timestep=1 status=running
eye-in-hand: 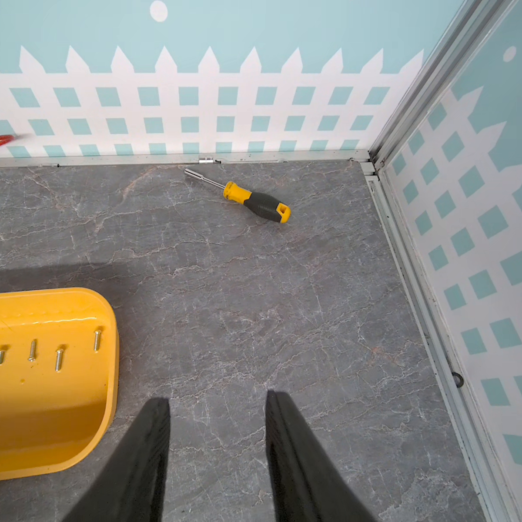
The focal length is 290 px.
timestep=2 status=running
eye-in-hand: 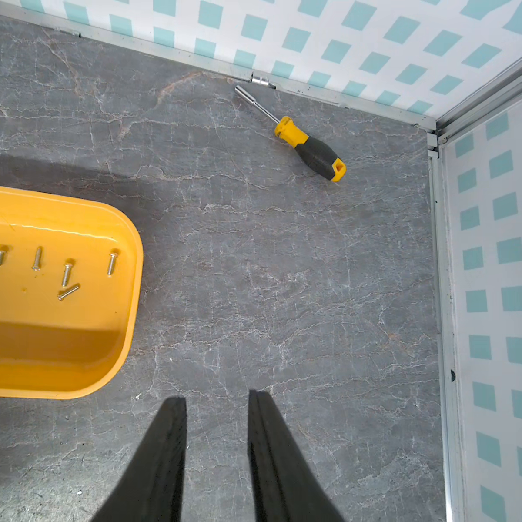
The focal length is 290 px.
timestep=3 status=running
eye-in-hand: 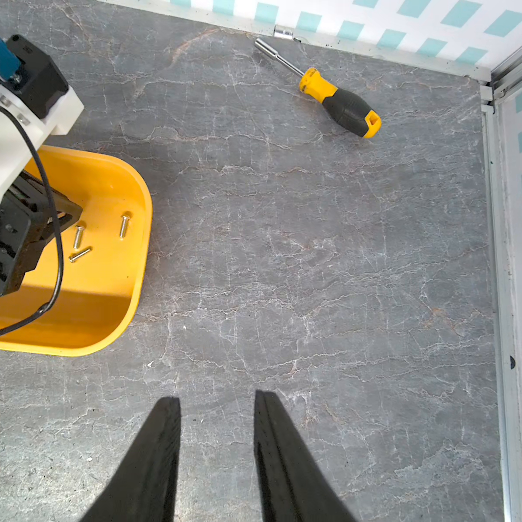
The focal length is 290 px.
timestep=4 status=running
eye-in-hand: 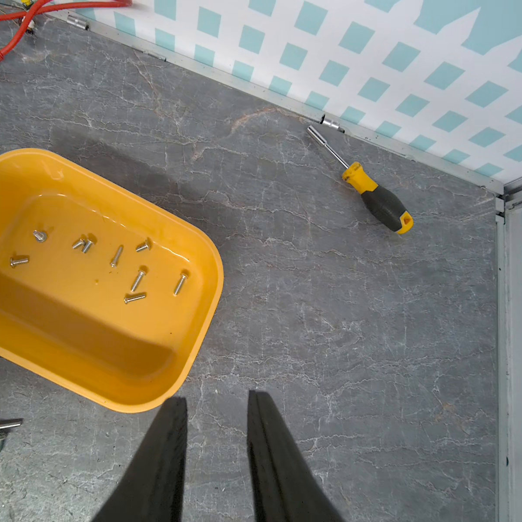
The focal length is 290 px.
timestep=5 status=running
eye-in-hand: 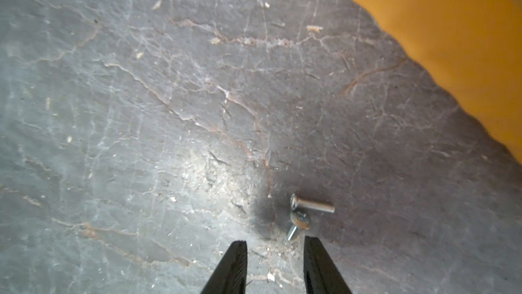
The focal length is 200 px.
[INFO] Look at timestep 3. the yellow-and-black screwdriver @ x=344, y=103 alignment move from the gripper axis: right 14.9cm; up 8.1cm
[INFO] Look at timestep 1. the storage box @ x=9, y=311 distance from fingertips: 37.0cm
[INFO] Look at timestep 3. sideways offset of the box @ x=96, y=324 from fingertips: left 12.7cm
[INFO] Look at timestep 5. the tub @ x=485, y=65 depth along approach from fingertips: 2.7cm
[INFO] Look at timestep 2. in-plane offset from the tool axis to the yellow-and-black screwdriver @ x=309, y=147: right 11.9cm; up 3.0cm
